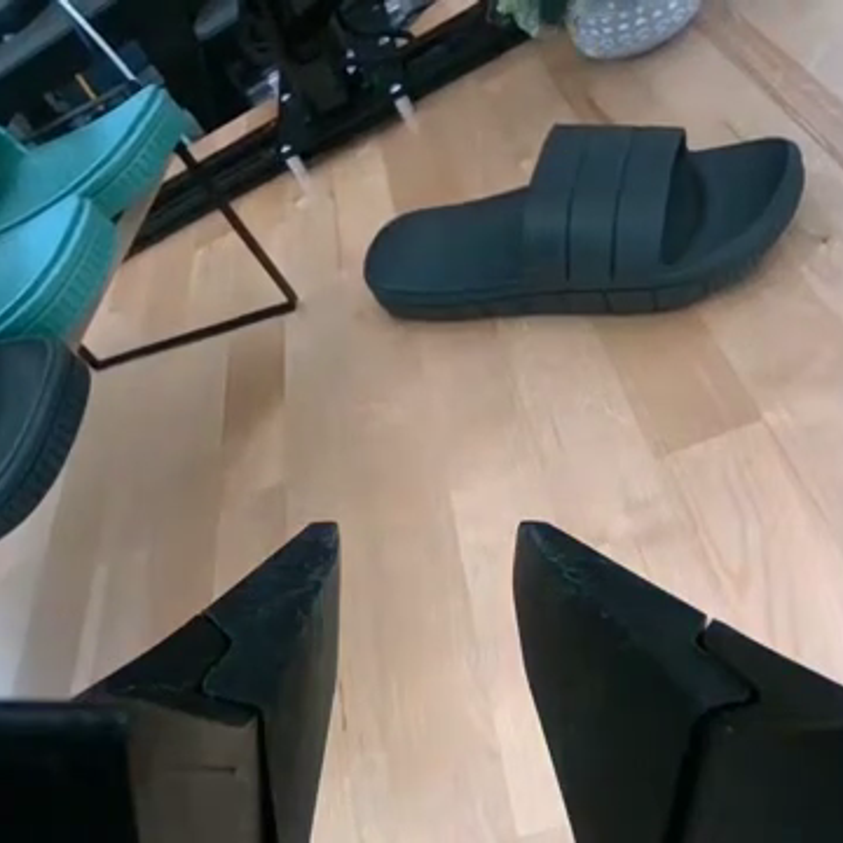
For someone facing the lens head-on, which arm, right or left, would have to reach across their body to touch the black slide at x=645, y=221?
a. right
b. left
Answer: a.
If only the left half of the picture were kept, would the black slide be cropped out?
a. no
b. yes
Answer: b.
